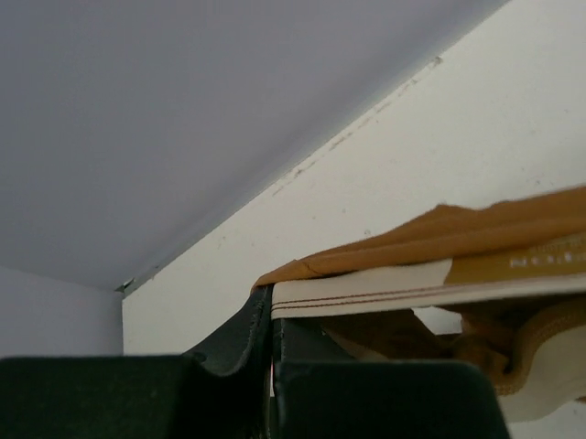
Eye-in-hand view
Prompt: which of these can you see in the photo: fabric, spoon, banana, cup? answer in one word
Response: fabric

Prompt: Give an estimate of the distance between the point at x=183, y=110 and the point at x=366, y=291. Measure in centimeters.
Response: about 41.4 centimeters

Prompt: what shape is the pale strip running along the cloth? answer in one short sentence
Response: it's a long, narrow band.

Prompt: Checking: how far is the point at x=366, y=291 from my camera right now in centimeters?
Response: about 9.8 centimeters

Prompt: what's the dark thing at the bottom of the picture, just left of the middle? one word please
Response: gripper

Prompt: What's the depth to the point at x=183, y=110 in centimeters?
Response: about 44.4 centimeters

